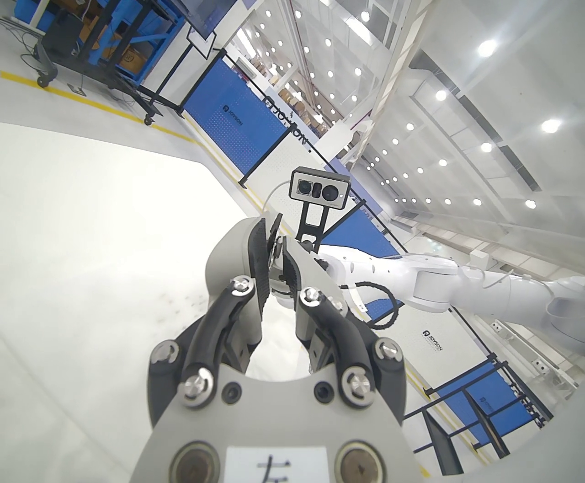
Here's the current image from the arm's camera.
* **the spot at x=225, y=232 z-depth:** 0.6 metres.
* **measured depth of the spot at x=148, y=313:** 0.3 metres.
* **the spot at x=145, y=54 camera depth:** 2.3 metres.
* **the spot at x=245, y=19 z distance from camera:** 2.7 metres.
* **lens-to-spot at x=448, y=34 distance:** 2.9 metres.
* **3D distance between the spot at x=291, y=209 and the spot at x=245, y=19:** 2.6 metres.
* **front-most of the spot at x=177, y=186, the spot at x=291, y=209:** The spot at x=177, y=186.
